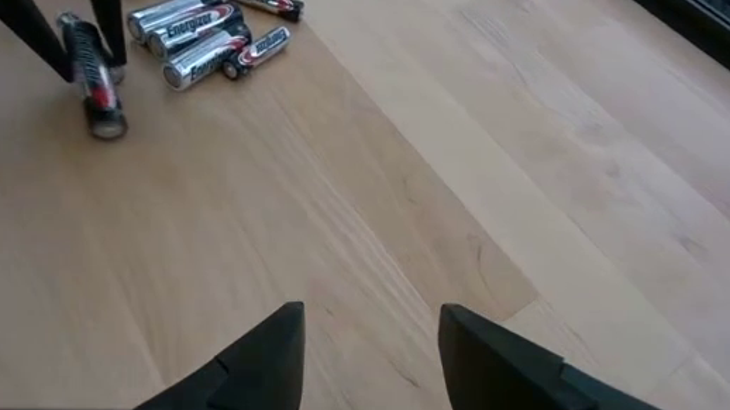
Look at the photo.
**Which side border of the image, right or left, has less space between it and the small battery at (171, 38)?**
left

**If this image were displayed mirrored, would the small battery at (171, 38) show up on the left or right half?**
right

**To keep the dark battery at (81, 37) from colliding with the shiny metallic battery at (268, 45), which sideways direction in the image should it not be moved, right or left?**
right

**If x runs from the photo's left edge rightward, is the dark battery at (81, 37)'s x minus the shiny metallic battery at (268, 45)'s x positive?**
no

